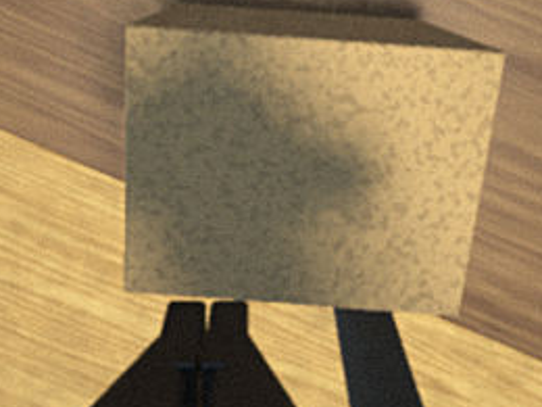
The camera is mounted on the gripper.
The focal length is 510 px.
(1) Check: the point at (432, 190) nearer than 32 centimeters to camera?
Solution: Yes
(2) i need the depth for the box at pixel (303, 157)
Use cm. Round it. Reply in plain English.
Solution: The box at pixel (303, 157) sits 17 centimeters from the camera.
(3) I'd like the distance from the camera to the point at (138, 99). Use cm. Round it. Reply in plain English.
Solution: Measured from the camera, the point at (138, 99) is 16 centimeters away.
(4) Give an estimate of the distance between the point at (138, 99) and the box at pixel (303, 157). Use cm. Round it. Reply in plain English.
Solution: The distance separating the point at (138, 99) and the box at pixel (303, 157) is roughly 6 centimeters.
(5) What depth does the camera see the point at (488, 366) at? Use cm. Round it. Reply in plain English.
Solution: The distance between the lens and the point at (488, 366) is 116 centimeters.
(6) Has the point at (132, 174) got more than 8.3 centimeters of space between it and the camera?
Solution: Yes
